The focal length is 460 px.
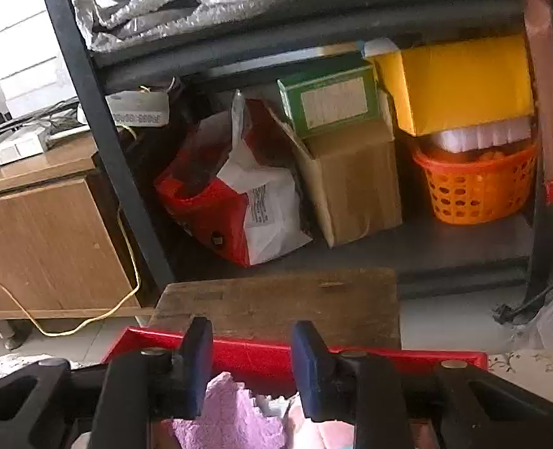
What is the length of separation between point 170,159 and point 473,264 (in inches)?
18.96

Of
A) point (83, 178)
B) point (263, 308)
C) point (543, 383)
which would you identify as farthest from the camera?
point (83, 178)

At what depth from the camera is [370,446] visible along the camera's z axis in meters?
0.063

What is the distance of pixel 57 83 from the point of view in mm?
862

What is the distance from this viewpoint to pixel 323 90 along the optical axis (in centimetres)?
64.1

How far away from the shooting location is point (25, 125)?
0.743m

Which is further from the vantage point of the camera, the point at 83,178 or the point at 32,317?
the point at 32,317

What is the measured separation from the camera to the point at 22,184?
0.617m

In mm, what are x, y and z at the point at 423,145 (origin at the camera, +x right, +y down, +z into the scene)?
(225, -120, 680)

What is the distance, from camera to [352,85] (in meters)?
0.646

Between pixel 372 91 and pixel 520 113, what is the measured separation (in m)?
0.219

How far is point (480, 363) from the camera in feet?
0.854

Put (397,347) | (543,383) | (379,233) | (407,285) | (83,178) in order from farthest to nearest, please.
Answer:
1. (379,233)
2. (407,285)
3. (83,178)
4. (397,347)
5. (543,383)

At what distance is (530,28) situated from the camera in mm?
409

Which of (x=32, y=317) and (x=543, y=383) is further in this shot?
(x=32, y=317)

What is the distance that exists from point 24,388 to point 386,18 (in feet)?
1.591

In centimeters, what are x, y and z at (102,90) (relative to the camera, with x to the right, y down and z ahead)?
(-21.1, -16.4, 52.5)

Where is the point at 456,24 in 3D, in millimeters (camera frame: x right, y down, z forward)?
(196, -214, 442)

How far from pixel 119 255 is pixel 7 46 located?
22.49 inches

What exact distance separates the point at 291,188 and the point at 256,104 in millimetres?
145

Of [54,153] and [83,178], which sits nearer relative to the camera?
[83,178]

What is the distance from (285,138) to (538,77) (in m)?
0.386

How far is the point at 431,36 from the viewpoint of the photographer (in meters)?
0.541
